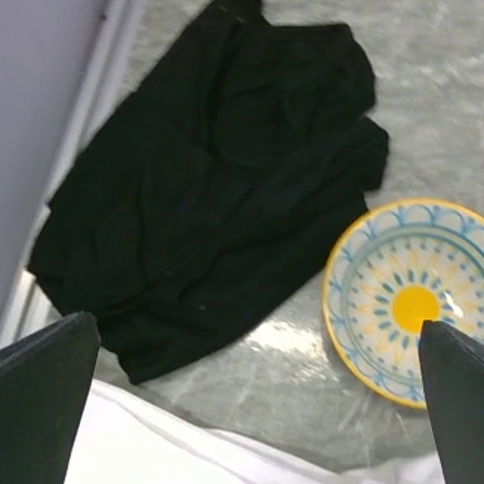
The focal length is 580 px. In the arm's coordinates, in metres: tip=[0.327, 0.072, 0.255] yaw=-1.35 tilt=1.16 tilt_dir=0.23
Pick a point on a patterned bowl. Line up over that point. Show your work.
Patterned bowl: pixel (429, 299)
Where the gripper would land: (282, 390)
Offset right in the image: about 0.097 m
Offset up in the image: about 0.058 m
Image right, in the arm's axes = (cos(yaw), sin(yaw)) = (cos(-1.35), sin(-1.35)) = (0.219, -0.976)
Image up, in the arm's axes = (-sin(yaw), cos(yaw)) = (0.976, 0.219)
Move = offset right * image right + offset up * image up = 0.097 * (0.219, -0.976) + 0.058 * (0.976, 0.219) = (0.078, -0.082) m
Target = tip + move = (0.327, 0.072) + (0.078, -0.082) = (0.405, -0.010) m
Distance to move = sqrt(0.078^2 + (-0.082)^2) = 0.113 m
Lined up before moving (within 0.02 m)? 0.113 >= 0.02, so no
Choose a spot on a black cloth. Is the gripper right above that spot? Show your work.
Black cloth: pixel (215, 182)
Where the gripper would land: (282, 390)
Offset right in the image: about -0.045 m
Offset up in the image: about 0.134 m
Image right, in the arm's axes = (cos(yaw), sin(yaw)) = (cos(-1.35), sin(-1.35)) = (0.219, -0.976)
Image up, in the arm's axes = (-sin(yaw), cos(yaw)) = (0.976, 0.219)
Move = offset right * image right + offset up * image up = -0.045 * (0.219, -0.976) + 0.134 * (0.976, 0.219) = (0.121, 0.073) m
Target = tip + move = (0.327, 0.072) + (0.121, 0.073) = (0.448, 0.145) m
Distance to move = sqrt(0.121^2 + 0.073^2) = 0.141 m
Lined up (within 0.02 m)? 0.141 >= 0.02, so no
